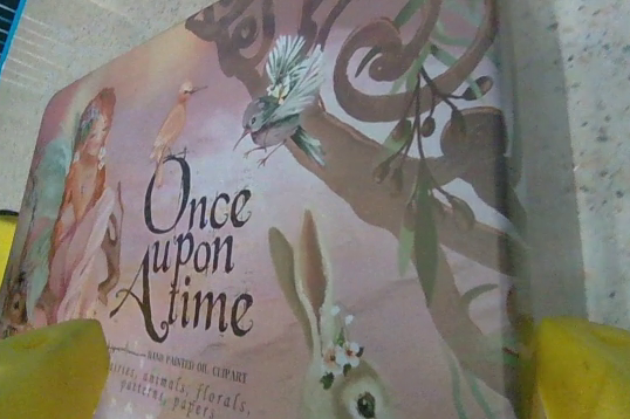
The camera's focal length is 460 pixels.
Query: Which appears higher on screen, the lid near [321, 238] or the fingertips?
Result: The lid near [321, 238] is higher in the photo.
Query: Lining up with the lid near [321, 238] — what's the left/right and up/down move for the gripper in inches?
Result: 0.0 inches to the right and 0.5 inches up should do it.
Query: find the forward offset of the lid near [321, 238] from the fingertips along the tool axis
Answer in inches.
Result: Something like 0.7 inches.
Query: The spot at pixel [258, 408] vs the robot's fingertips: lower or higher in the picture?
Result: In the picture, the spot at pixel [258, 408] appears lower than the robot's fingertips.
